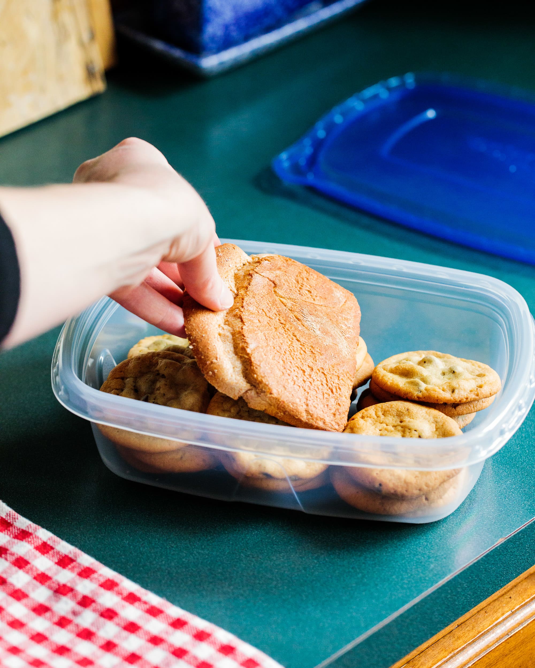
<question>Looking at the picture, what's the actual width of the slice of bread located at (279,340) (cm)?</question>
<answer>11.5cm</answer>
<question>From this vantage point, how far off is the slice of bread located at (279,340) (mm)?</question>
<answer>546mm</answer>
